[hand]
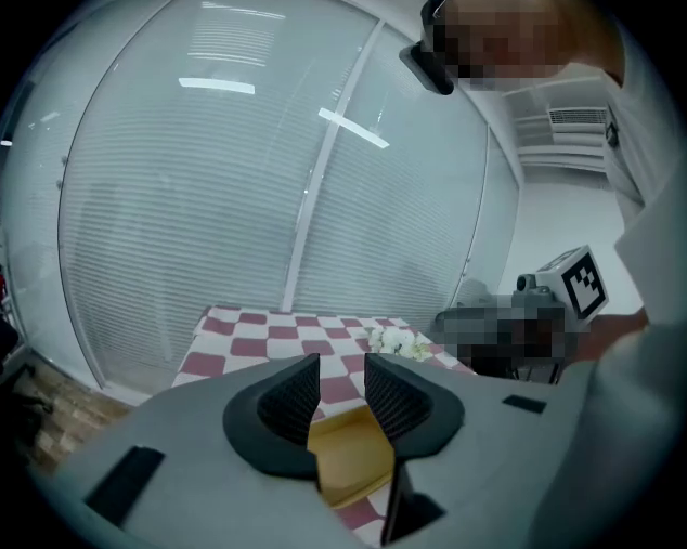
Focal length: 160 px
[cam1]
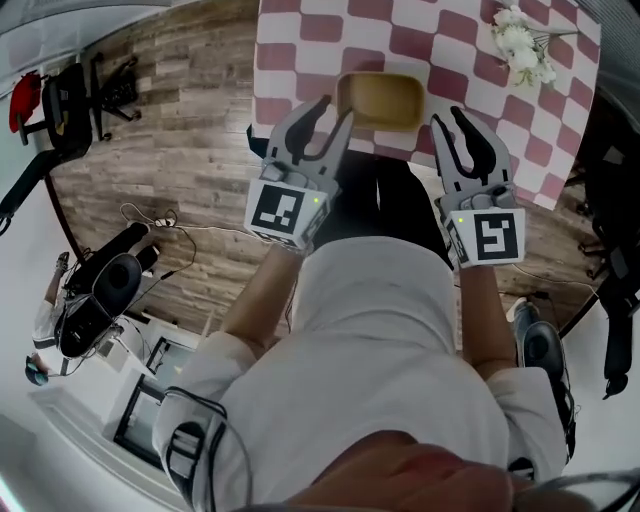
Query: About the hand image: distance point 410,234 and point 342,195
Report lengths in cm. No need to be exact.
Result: 37
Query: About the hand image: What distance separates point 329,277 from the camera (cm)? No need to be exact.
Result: 62
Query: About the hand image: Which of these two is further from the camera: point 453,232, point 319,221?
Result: point 453,232
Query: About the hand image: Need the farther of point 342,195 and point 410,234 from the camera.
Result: point 410,234
